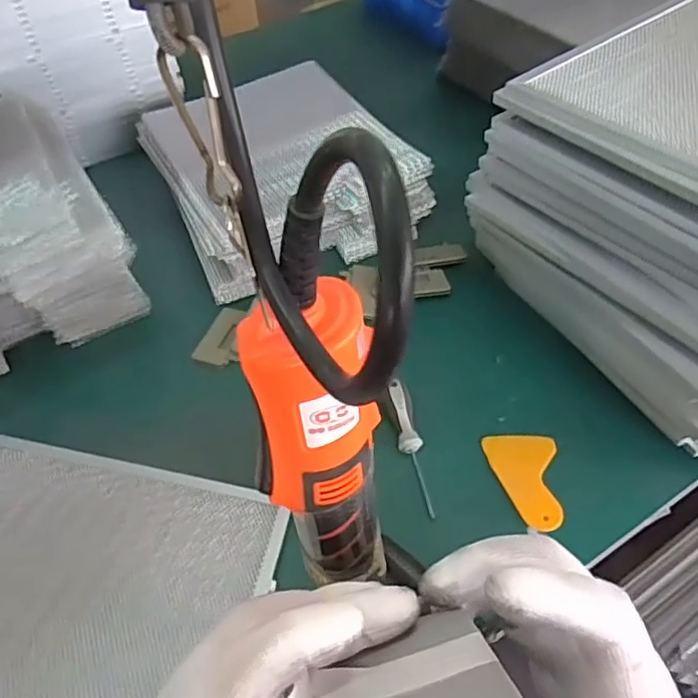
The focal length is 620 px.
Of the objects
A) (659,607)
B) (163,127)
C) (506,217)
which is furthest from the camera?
(163,127)

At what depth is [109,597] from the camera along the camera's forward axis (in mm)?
511

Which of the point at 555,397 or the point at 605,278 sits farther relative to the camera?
the point at 555,397

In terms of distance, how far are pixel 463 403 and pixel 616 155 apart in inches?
11.15

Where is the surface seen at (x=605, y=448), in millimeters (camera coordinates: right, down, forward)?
(252, 98, 605)

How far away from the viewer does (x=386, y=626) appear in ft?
0.704

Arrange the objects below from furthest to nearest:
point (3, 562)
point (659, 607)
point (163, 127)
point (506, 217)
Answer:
point (163, 127)
point (659, 607)
point (506, 217)
point (3, 562)

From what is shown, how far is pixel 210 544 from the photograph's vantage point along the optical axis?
545mm

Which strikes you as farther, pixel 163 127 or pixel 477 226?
pixel 163 127

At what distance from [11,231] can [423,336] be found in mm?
427

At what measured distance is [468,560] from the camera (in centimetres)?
23.4

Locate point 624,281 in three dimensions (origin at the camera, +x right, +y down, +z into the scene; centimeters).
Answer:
(23.8, -5.9, 53.3)

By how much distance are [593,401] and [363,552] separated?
43.1 centimetres

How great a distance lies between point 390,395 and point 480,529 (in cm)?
15.8

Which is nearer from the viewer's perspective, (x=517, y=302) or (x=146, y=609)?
(x=146, y=609)

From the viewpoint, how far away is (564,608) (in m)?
0.199

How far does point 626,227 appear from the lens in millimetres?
514

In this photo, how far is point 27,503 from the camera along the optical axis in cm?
54.3

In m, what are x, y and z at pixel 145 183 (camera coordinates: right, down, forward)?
(-0.335, -0.273, 1.015)

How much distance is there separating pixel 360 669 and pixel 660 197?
42.7cm

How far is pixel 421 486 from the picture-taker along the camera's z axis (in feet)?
1.940

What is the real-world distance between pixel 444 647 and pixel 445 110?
1035 mm

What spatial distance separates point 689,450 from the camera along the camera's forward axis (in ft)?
1.879
